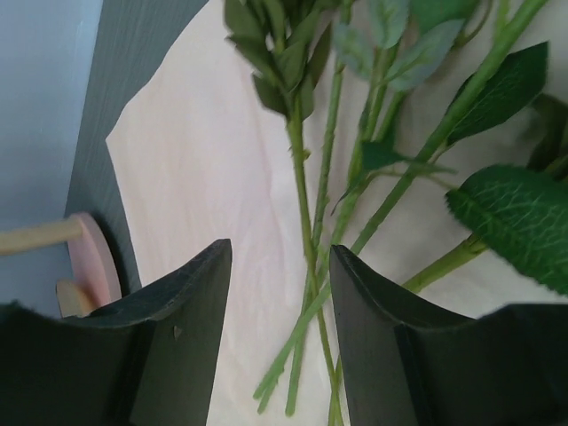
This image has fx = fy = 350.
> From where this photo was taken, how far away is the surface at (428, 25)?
4.6 inches
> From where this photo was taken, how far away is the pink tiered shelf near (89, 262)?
19.4 inches
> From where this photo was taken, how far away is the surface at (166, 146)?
12.4 inches
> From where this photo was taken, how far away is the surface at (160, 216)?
14.0 inches
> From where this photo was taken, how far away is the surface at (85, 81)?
17.0 inches
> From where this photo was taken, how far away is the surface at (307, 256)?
7.9 inches
